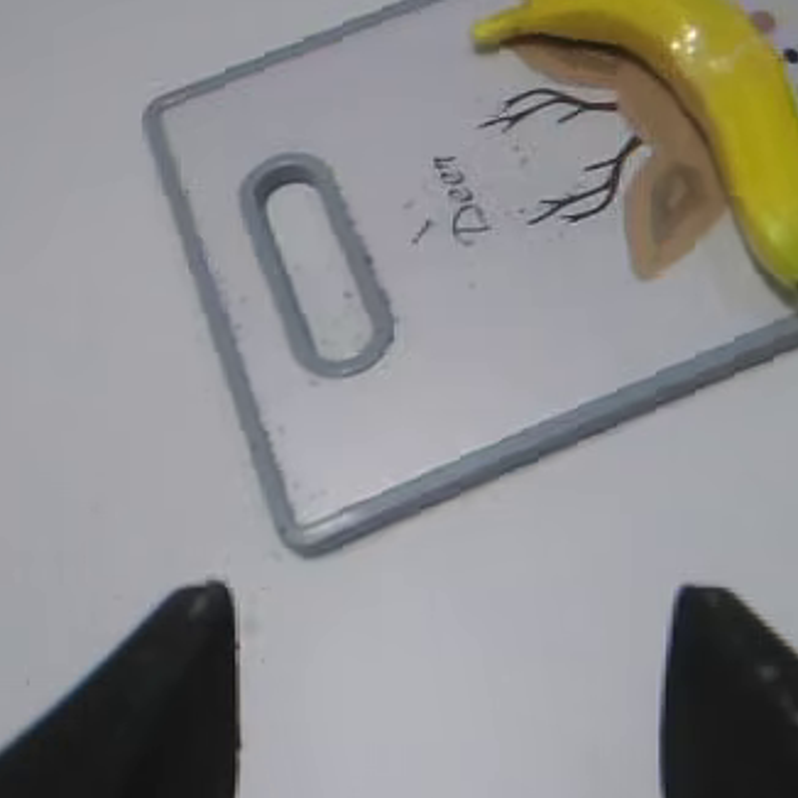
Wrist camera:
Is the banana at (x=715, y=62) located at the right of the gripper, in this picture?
Yes
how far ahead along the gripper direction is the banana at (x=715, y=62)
36.3 centimetres
